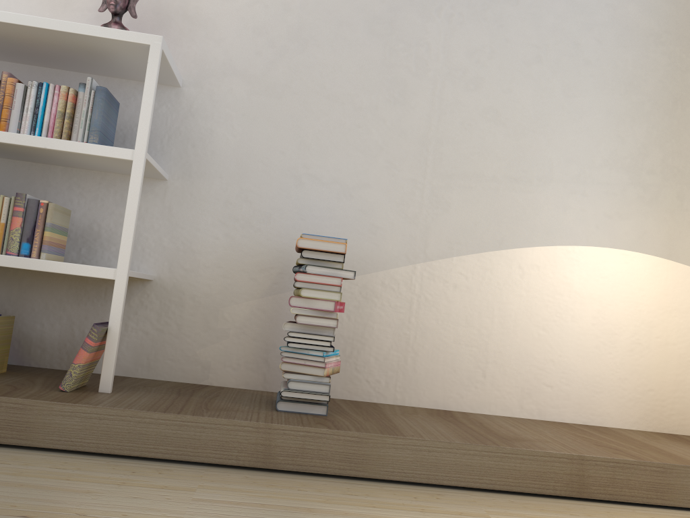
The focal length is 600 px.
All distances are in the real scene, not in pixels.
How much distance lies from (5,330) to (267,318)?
1.07 metres

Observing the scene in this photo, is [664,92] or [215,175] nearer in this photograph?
[215,175]

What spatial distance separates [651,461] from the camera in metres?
2.18

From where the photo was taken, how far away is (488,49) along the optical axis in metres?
2.97

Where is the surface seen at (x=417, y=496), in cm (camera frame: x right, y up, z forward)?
(24, -78, 196)

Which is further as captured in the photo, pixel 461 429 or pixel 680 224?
pixel 680 224

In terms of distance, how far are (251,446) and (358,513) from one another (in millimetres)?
479

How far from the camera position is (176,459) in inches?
78.9

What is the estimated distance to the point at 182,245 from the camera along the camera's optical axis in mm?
2753

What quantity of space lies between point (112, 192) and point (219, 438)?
4.34 ft

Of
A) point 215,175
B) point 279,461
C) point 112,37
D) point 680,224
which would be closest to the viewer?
point 279,461

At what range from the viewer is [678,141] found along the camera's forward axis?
3.03 meters

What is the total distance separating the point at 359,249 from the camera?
2833mm

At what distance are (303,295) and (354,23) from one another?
1.42 meters

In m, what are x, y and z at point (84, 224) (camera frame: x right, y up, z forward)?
(-1.18, 0.16, 2.71)

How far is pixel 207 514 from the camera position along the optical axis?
1580 mm

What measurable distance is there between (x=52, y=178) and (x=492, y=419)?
2.28 metres

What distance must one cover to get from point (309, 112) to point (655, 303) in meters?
1.94

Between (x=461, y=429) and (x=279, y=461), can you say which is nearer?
(x=279, y=461)

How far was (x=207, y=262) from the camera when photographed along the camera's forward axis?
2758 mm

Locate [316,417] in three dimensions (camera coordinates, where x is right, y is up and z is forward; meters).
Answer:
(-0.11, -0.60, 2.24)

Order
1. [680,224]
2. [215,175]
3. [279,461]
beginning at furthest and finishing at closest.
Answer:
[680,224] → [215,175] → [279,461]

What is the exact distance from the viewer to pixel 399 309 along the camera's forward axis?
2832mm
